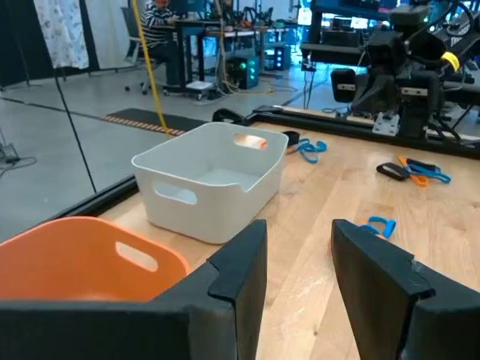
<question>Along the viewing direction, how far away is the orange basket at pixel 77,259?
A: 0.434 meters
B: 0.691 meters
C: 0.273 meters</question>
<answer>C</answer>
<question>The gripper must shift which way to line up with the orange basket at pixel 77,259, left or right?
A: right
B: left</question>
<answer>B</answer>
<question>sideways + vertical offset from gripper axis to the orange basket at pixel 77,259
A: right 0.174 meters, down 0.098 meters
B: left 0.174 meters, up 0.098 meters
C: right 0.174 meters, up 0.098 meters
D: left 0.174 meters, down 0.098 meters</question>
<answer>D</answer>
